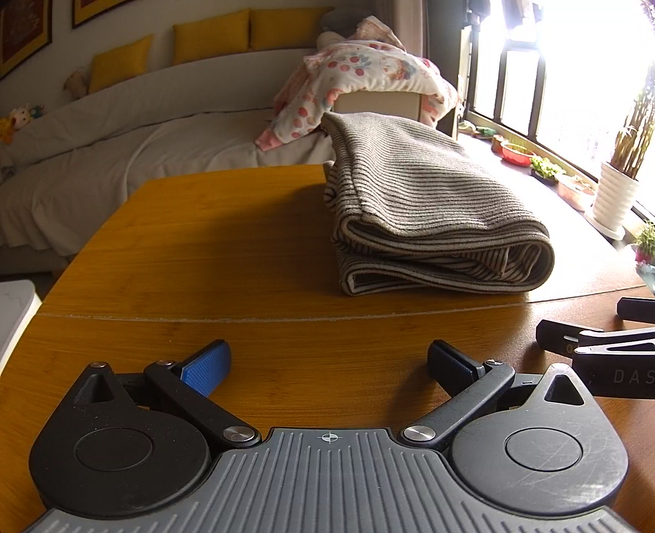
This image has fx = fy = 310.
Check which of the point at [371, 241] and the point at [263, 141] is farther from the camera.
point at [263, 141]
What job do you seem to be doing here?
Probably folding or handling clothing.
Let me know the depth of the point at [375, 49]. Give it in centimetres. Digits only.
62
How far is the folded grey-and-white striped knit garment at [426, 222] from where the picture was taken? Give it in centimetres. Digits only.
17
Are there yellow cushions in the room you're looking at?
Yes, there are yellow cushions along the back of the sofa.
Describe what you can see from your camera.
Your gripper is in front of a wooden table holding a folded striped knit item, with a covered sofa and yellow cushions behind it and potted plants by a bright window on the right.
